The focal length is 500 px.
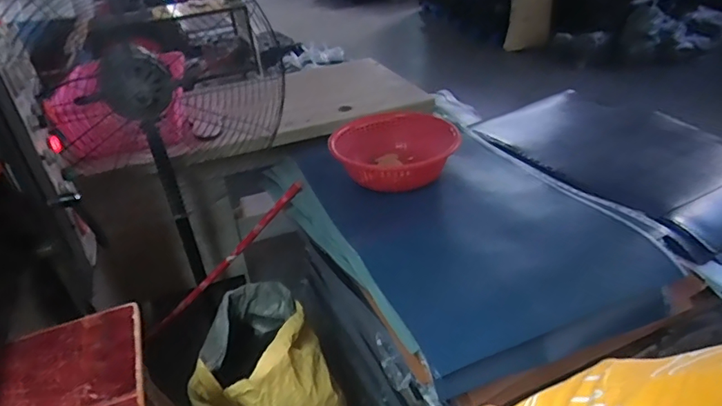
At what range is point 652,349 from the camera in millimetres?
1267

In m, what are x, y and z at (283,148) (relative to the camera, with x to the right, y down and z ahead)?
(-0.259, -0.183, 1.664)

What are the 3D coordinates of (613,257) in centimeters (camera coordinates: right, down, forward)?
(55.4, 11.9, 109.3)

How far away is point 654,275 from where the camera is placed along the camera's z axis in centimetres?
106.4

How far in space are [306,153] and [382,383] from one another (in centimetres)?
75.0

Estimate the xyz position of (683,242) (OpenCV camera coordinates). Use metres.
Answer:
(0.795, 0.098, 1.232)

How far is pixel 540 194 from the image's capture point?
1283 mm

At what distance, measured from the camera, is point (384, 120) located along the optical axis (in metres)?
1.527

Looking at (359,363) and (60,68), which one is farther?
(60,68)

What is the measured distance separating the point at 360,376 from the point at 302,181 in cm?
59.4

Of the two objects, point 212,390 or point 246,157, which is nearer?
point 212,390

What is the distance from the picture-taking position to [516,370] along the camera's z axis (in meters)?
0.911

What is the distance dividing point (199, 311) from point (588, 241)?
1.294m

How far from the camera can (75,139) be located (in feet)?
5.184

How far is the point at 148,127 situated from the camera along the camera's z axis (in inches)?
47.75

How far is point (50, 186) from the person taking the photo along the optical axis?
87.5cm

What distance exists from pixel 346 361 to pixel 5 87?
112.9cm

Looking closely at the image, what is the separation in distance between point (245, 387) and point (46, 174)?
1.701 feet

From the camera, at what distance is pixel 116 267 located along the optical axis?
81.23 inches

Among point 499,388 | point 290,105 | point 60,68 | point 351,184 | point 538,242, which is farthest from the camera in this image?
point 290,105

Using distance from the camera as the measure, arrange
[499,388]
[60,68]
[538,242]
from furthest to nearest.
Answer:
1. [60,68]
2. [538,242]
3. [499,388]

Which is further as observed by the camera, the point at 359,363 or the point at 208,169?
the point at 208,169

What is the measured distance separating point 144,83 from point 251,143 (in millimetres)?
334
